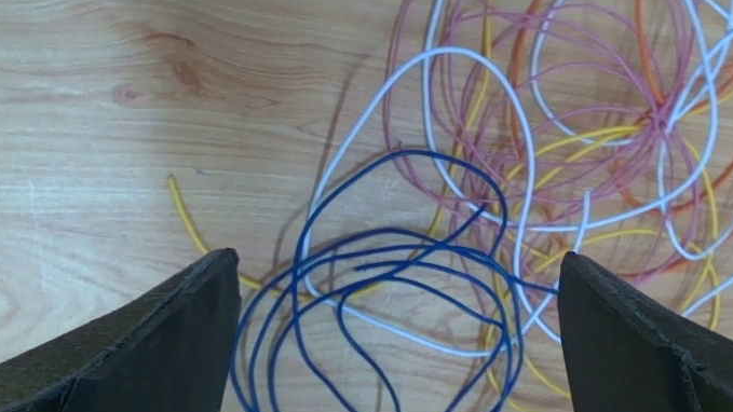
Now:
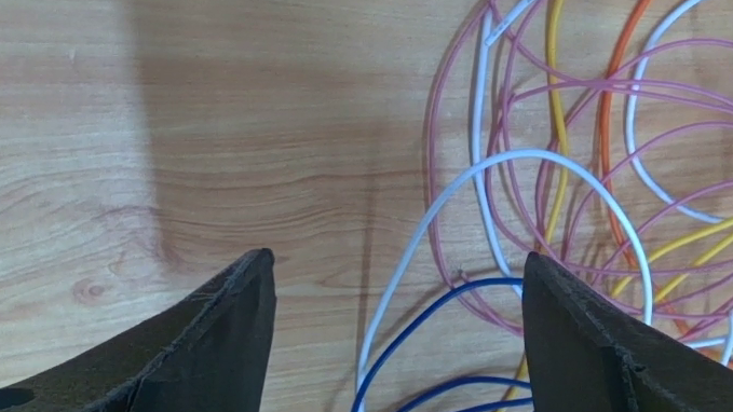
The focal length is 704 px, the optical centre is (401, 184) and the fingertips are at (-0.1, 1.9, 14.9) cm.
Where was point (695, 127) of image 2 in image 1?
[579, 66]
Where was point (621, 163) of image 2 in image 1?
[524, 83]
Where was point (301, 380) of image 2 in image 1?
[267, 203]
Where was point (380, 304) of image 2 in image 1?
[337, 155]
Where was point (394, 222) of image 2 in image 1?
[360, 93]
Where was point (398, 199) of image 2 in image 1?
[365, 76]
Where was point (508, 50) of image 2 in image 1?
out of view
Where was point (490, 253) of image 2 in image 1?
[424, 133]
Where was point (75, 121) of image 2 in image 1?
out of view
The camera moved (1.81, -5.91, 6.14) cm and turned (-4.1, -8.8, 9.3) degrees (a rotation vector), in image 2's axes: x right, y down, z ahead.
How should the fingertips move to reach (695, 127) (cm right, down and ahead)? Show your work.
Same point in image 1: (579, 66)
Lens distortion: small
Corrected for the turn = (579, 66) rotated by (4.1, 8.8, -9.3) degrees = (676, -32)
Disparity in y = -32 - 127 = -159 px
Pixels from centre = -32 - 184 = -216 px
Depth = (focal length × move down - pixels from centre × move ahead) / disparity = (704 × (-5.91) - (-216) × 6.14) / (-159) = (-4160.64 - (-1326.24)) / (-159) = -2834.4 / (-159) = 17.8 cm
Right of the camera = (x - centre x) × depth / focal length = (695 - 401) × 17.8 / 704 = 7.4 cm
Down from the camera = (y - centre y) × depth / focal length = (127 - 184) × 17.8 / 704 = -1.4 cm
Offset = (right, down, depth) - fingertips = (7.4, -1.4, 17.8) - (-0.1, 1.9, 14.9) = (7.5, -3.3, 2.9) cm
Would the fingertips close on that exact spot? no
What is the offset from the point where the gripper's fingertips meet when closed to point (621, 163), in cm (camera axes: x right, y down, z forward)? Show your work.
Same point in image 1: (524, 83)
Lens distortion: small
Corrected for the turn = (524, 83) rotated by (4.1, 8.8, -9.3) degrees = (618, -3)
Disparity in y = -3 - 163 = -166 px
Pixels from centre = -3 - 184 = -187 px
Depth = (focal length × move down - pixels from centre × move ahead) / disparity = (704 × (-5.91) - (-187) × 6.14) / (-166) = (-4160.64 - (-1148.18)) / (-166) = -3012.46 / (-166) = 18.1 cm
Right of the camera = (x - centre x) × depth / focal length = (621 - 401) × 18.1 / 704 = 5.7 cm
Down from the camera = (y - centre y) × depth / focal length = (163 - 184) × 18.1 / 704 = -0.5 cm
Offset = (right, down, depth) - fingertips = (5.7, -0.5, 18.1) - (-0.1, 1.9, 14.9) = (5.8, -2.4, 3.2) cm
Would the fingertips close on that exact spot? no
